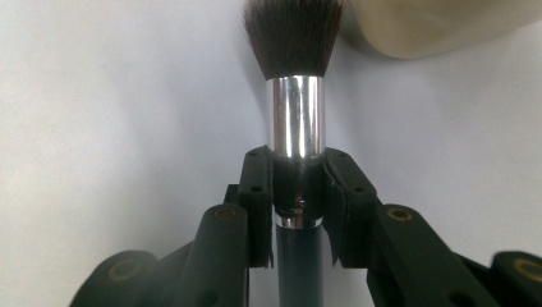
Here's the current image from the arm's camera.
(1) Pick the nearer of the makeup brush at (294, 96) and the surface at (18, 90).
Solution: the makeup brush at (294, 96)
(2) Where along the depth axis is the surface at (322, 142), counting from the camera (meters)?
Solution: ~0.088 meters
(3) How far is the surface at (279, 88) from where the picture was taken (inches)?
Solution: ~3.4 inches
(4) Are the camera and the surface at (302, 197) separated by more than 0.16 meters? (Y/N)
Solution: N
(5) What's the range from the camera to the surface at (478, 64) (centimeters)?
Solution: ~11.9 centimeters
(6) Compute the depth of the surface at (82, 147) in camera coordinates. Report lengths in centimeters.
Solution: ~12.7 centimeters
